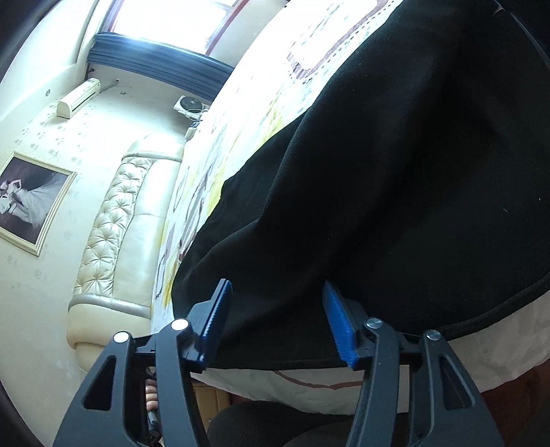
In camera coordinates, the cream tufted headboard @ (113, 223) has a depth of 41.9 in.
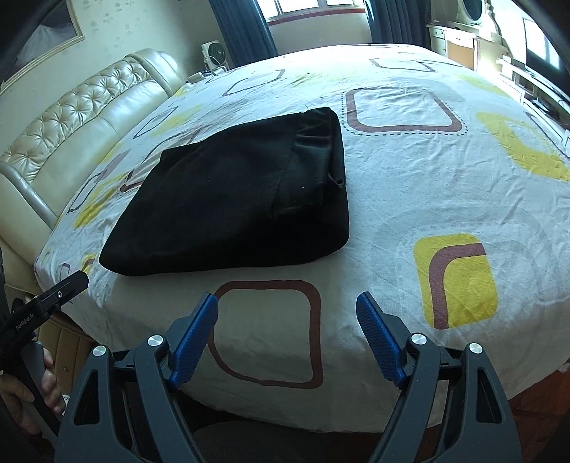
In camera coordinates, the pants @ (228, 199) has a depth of 7.3 in.
